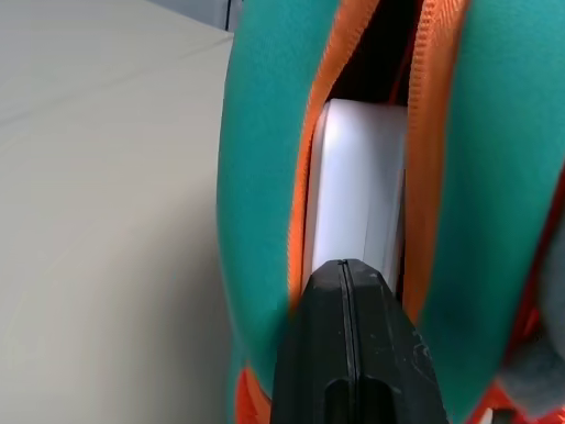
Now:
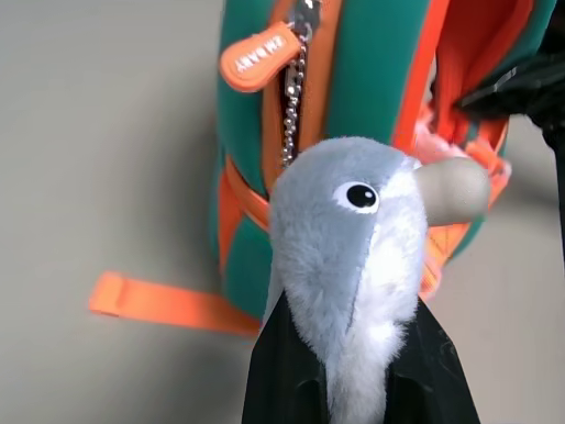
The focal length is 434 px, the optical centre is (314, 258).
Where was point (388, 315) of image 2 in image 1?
moved
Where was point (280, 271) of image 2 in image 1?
moved
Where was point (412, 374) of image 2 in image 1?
on the gripper
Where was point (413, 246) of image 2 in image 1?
moved
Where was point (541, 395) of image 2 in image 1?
out of view
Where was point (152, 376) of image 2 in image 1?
out of view
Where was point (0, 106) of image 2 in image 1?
out of view
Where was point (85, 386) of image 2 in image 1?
out of view
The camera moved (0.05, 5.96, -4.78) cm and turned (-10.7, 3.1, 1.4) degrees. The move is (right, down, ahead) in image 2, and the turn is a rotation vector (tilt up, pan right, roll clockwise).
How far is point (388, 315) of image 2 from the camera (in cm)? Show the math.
In image 1: it moved, so can't triangulate
Depth by eye ≈ 9.0 cm
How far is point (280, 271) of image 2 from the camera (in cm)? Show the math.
In image 1: it moved, so can't triangulate
Depth by eye ≈ 9.8 cm
